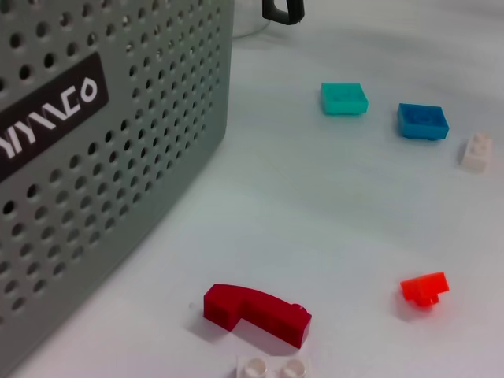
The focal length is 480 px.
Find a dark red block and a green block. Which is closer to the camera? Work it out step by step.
Dark red block: at (228, 303), depth ≈ 21.9 cm
Green block: at (342, 98), depth ≈ 37.6 cm
Compare the depths: 21.9 < 37.6
Closer: dark red block
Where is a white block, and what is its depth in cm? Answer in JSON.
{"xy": [476, 157], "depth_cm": 32.7}
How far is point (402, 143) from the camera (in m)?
0.35
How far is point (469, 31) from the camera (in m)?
0.53
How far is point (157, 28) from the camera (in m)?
0.21
